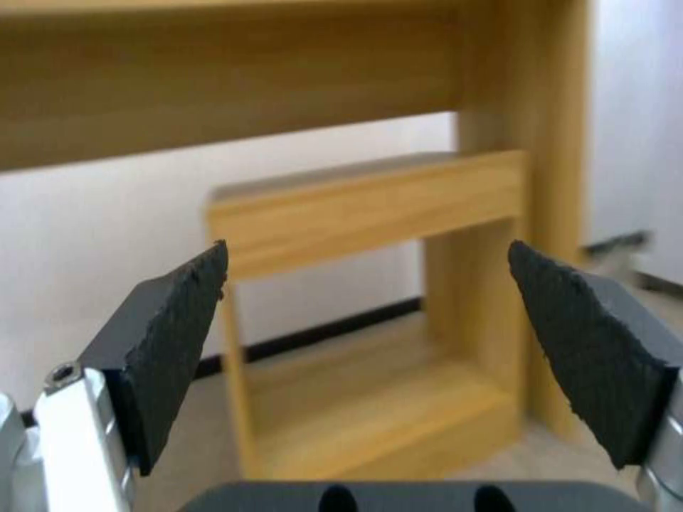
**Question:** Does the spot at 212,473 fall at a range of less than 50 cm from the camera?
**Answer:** Nope

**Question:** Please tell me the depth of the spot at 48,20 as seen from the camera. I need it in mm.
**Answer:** Somewhere near 579 mm.

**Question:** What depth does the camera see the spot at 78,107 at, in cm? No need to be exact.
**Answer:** Maybe 68 cm.

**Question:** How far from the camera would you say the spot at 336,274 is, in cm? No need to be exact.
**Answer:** Close to 127 cm.

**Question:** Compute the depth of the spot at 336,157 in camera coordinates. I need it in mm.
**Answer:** Approximately 1193 mm.

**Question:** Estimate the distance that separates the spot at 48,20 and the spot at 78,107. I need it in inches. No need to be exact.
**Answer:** Around 5 in, point to point.

